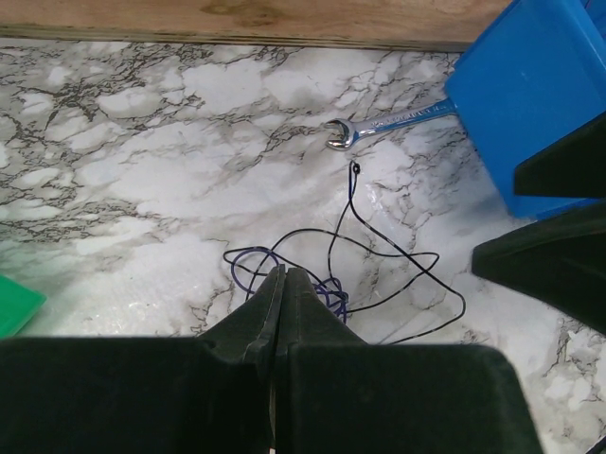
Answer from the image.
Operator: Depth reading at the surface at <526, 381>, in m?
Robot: 0.271 m.
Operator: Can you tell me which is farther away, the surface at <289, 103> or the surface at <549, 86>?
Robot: The surface at <289, 103>.
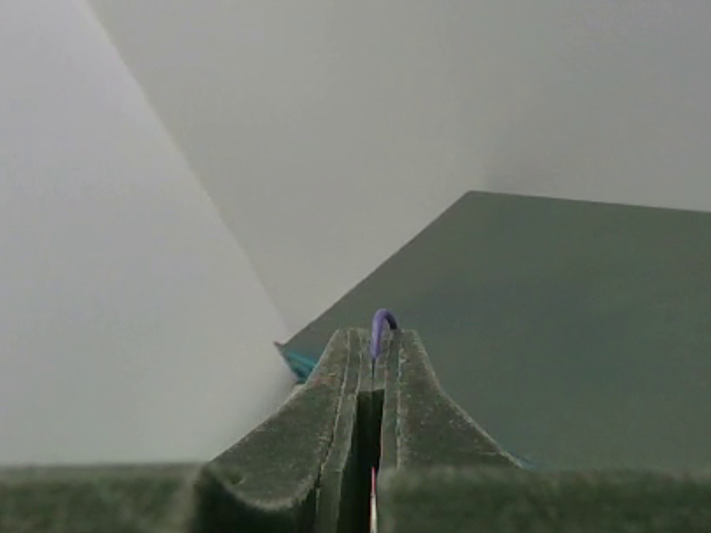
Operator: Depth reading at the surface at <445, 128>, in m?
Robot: 0.772 m.
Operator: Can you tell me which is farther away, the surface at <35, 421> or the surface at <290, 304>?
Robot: The surface at <290, 304>.
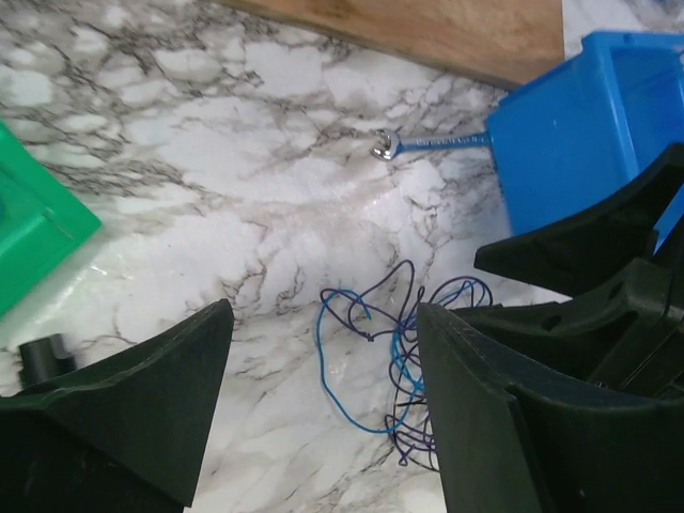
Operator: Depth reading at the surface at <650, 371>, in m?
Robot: 0.160 m.
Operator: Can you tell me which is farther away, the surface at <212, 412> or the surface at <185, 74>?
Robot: The surface at <185, 74>.
